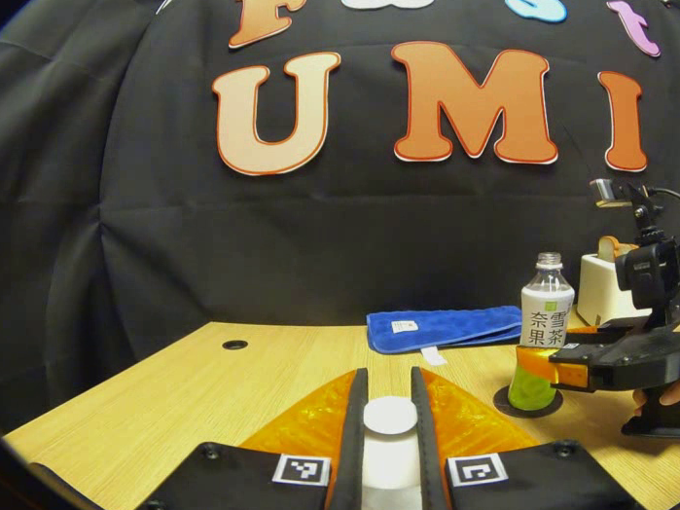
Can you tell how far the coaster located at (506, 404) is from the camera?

Maybe 325 mm.

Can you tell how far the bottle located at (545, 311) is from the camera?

Maybe 264 mm.

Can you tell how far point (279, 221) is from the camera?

Maybe 694 mm.

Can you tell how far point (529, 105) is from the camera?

Maybe 506 mm.

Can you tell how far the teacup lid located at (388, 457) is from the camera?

Maybe 87 mm.

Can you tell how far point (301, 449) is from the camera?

Maybe 87 mm.

